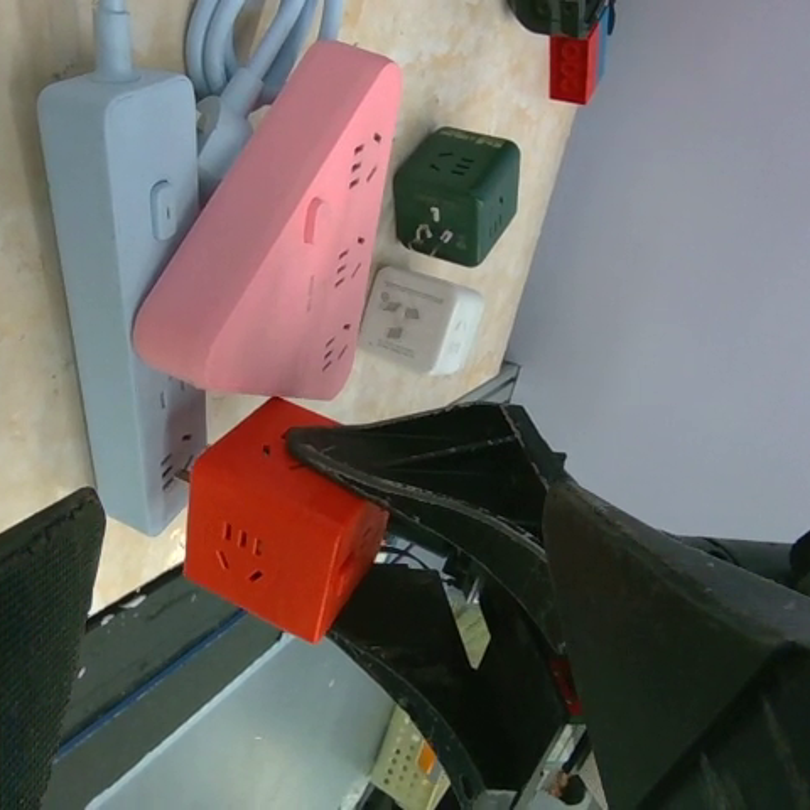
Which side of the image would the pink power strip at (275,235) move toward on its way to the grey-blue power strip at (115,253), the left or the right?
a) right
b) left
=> b) left
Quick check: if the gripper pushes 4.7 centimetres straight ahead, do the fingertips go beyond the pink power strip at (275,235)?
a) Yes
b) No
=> b) No
